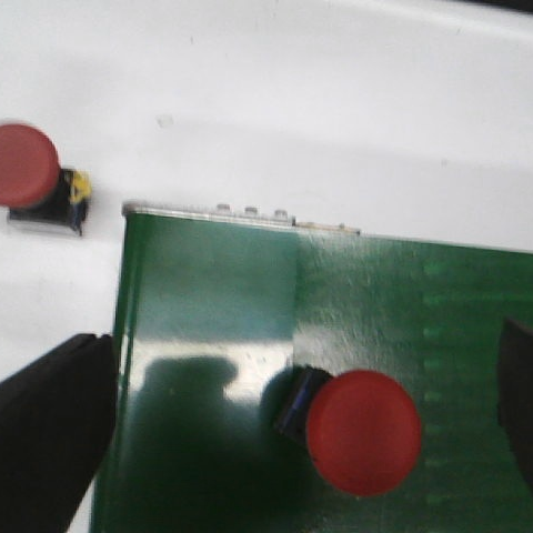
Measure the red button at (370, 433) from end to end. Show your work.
Physical span ~ 3.8 cm
Opposite edges: (307, 433), (421, 433)
Span in pixels = 421 - 307 = 114 px
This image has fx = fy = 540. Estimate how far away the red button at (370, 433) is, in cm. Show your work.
Depth = focal length * physical span / span in pixels = 540 * 3.8 / 114 = 18.0 cm
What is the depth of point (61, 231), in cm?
29.7
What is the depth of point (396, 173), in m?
0.353
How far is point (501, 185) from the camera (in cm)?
36.4
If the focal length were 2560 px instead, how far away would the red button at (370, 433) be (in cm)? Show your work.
Depth = focal length * physical span / span in pixels = 2560 * 3.8 / 114 = 85.3 cm
